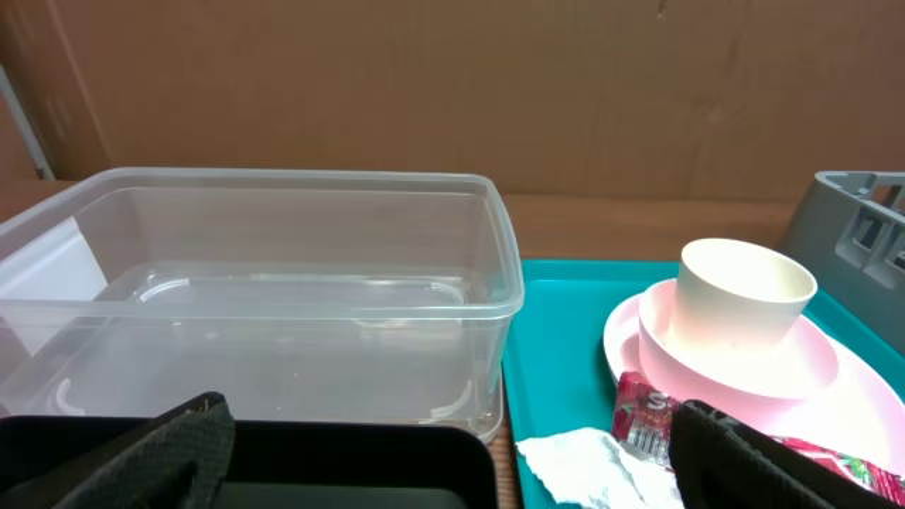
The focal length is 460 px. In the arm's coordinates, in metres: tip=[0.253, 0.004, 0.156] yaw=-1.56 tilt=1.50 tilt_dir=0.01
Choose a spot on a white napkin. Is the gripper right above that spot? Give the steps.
White napkin: pixel (591, 475)
Going straight down, the gripper lands: below the picture
Offset right in the picture: about 0.084 m
Offset up in the picture: about 0.089 m
Picture right, in the arm's axes = (cos(yaw), sin(yaw)) = (cos(-1.56), sin(-1.56)) = (0.011, -1.000)
Picture up, in the arm's axes = (-sin(yaw), cos(yaw)) = (1.000, 0.011)
Move = offset right * picture right + offset up * picture up = 0.084 * (0.011, -1.000) + 0.089 * (1.000, 0.011) = (0.090, -0.083) m
Target = tip + move = (0.253, 0.004) + (0.090, -0.083) = (0.343, -0.079) m
Distance to move = sqrt(0.090^2 + (-0.083)^2) = 0.122 m
Lined up (within 0.02 m)? 0.122 >= 0.02, so no
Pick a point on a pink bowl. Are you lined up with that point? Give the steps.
Pink bowl: pixel (784, 372)
Going straight down, the gripper lands: below the picture
Offset right in the picture: about 0.211 m
Offset up in the picture: about 0.142 m
Picture right, in the arm's axes = (cos(yaw), sin(yaw)) = (cos(-1.56), sin(-1.56)) = (0.011, -1.000)
Picture up, in the arm's axes = (-sin(yaw), cos(yaw)) = (1.000, 0.011)
Move = offset right * picture right + offset up * picture up = 0.211 * (0.011, -1.000) + 0.142 * (1.000, 0.011) = (0.144, -0.209) m
Target = tip + move = (0.253, 0.004) + (0.144, -0.209) = (0.397, -0.205) m
Distance to move = sqrt(0.144^2 + (-0.209)^2) = 0.254 m
Lined up (within 0.02 m)? 0.254 >= 0.02, so no
